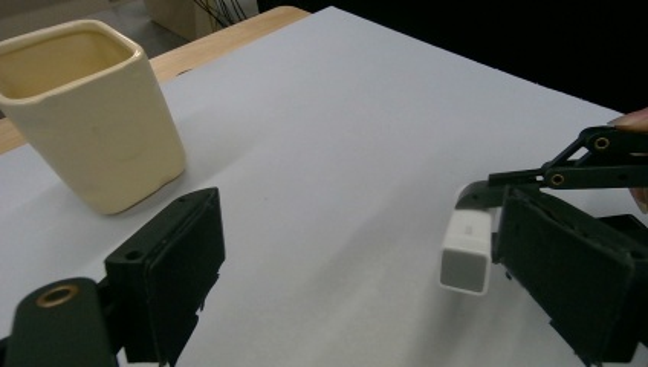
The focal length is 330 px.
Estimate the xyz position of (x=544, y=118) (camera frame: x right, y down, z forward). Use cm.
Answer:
(23.5, -7.0, 35.1)

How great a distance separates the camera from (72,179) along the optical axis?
0.219 metres

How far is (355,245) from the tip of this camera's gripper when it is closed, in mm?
140

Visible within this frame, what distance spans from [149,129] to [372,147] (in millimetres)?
189

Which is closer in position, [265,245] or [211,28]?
[265,245]

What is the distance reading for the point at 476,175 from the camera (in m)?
0.296

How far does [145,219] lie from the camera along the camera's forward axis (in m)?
0.258

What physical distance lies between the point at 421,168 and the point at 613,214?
0.157 m

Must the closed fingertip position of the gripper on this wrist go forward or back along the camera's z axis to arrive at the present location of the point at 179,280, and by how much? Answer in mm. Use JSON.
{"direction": "back", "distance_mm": 41}

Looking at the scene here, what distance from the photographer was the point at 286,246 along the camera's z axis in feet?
0.804

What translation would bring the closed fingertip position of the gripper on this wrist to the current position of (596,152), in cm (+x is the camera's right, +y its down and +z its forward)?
(11.1, -2.1, 3.2)

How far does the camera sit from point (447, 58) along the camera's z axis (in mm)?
429

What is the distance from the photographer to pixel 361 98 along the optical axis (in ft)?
1.206

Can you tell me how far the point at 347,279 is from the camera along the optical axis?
0.230 metres

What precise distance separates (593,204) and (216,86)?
0.385m

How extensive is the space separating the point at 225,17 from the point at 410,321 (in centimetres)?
162.1

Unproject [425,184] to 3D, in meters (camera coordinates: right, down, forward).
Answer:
(0.088, 0.000, 0.288)

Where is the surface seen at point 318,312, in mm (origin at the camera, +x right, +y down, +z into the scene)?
(-4, 84, 215)

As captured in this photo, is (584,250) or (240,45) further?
(240,45)

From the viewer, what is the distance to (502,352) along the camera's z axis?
0.201 metres

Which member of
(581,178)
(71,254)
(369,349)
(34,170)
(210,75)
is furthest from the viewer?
(210,75)

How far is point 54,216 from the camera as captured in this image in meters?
0.257

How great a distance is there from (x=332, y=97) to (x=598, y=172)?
265 mm

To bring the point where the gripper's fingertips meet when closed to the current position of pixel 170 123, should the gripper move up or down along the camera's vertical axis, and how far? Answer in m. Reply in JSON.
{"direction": "up", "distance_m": 0.053}

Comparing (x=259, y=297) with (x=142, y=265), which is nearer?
(x=142, y=265)

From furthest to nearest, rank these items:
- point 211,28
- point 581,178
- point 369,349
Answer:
point 211,28 → point 369,349 → point 581,178

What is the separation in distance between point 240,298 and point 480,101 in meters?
0.322
